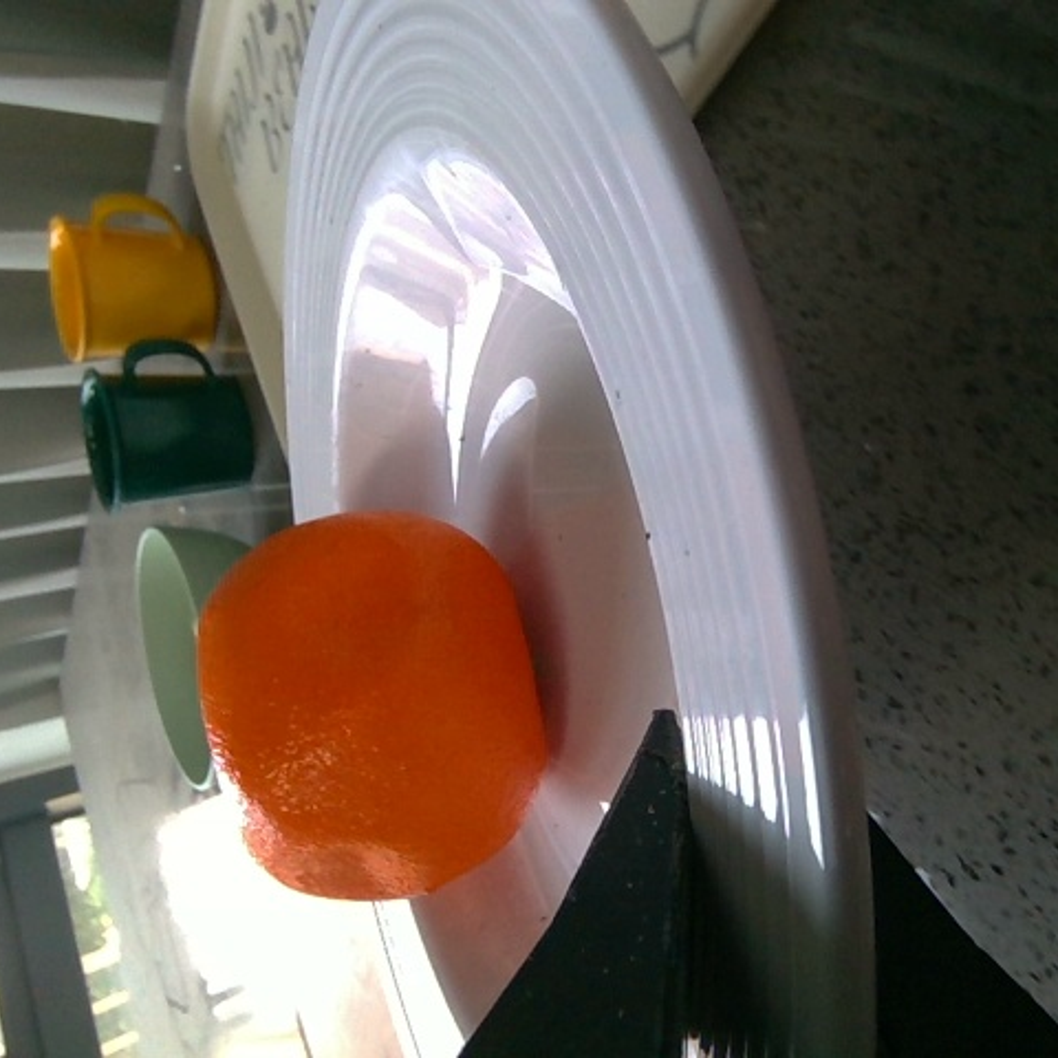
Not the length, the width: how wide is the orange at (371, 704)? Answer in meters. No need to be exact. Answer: approximately 0.05 m
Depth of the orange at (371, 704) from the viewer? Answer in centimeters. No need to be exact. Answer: approximately 14 cm
